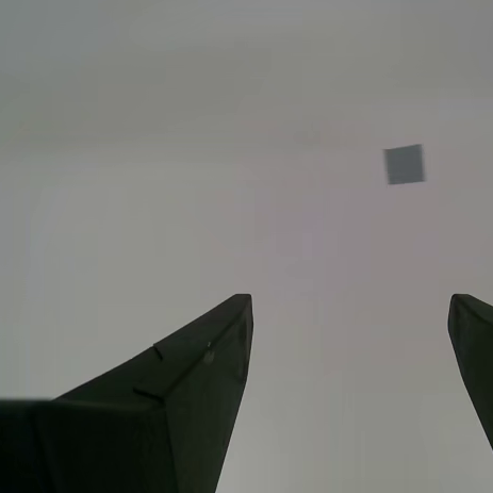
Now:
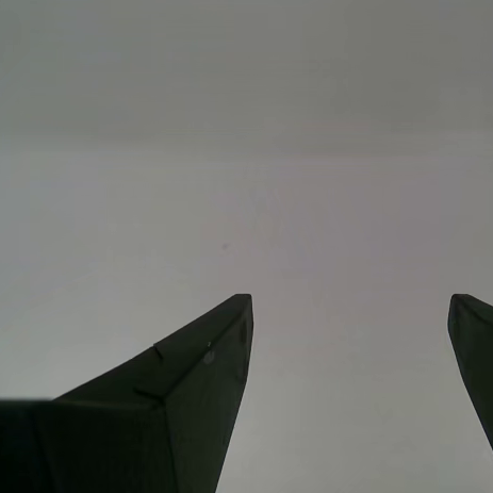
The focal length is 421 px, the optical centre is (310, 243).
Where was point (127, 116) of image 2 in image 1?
[76, 261]
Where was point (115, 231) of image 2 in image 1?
[68, 348]
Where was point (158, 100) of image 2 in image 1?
[98, 249]
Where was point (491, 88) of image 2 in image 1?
[331, 227]
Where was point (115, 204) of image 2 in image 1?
[68, 327]
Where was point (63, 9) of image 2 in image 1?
[29, 187]
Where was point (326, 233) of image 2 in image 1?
hidden
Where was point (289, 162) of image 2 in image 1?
[194, 288]
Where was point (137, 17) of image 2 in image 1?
[82, 191]
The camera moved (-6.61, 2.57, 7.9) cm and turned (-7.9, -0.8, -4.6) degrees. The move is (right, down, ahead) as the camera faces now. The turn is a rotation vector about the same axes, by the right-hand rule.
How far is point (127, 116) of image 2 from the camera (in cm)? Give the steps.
Same point in image 1: (76, 261)
Lens distortion: small
Corrected for the turn = (76, 261) rotated by (7.9, 0.8, 4.6) degrees = (84, 184)
Parallax in y = 184 - 116 = 68 px
Pixels from centre = 184 - 243 = -59 px
Depth = (focal length * move down - pixels from centre * move ahead) / parallax = (421 * 2.57 - (-59) * 7.9) / 68 = (1081.97 - (-466.1)) / 68 = 1548.07 / 68 = 22.8 cm
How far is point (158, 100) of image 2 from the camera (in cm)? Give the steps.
Same point in image 1: (98, 249)
Lens distortion: small
Corrected for the turn = (98, 249) rotated by (7.9, 0.8, 4.6) degrees = (106, 174)
Parallax in y = 174 - 100 = 74 px
Pixels from centre = 174 - 243 = -69 px
Depth = (focal length * move down - pixels from centre * move ahead) / parallax = (421 * 2.57 - (-69) * 7.9) / 74 = (1081.97 - (-545.1)) / 74 = 1627.07 / 74 = 22.0 cm
